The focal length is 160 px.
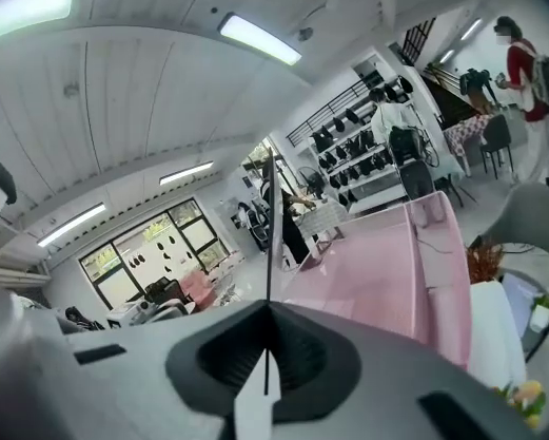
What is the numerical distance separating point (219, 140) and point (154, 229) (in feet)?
8.642

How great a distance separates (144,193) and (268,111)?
10.192 feet

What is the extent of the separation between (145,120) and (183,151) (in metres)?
1.091

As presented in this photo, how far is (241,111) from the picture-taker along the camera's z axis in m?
2.454

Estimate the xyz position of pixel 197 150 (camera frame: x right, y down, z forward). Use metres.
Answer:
(-1.419, -1.301, 2.673)

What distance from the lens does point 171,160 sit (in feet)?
7.786

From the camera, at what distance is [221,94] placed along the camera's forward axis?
1.813 meters

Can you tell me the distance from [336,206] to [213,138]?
251.9 centimetres

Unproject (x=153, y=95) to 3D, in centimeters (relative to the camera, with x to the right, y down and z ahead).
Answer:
(-125.9, -132.1, 118.2)

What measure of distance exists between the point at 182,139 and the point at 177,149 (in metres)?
0.274

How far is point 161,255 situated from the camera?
11.122ft

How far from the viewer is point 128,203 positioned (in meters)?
2.631

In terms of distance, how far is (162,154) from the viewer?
2.225 metres

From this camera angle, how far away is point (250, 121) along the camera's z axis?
293.5 cm

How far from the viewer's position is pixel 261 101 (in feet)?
8.095

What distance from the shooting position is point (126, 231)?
2.988m

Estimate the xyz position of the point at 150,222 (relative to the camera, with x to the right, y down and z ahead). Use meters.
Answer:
(-3.052, 0.030, 3.335)
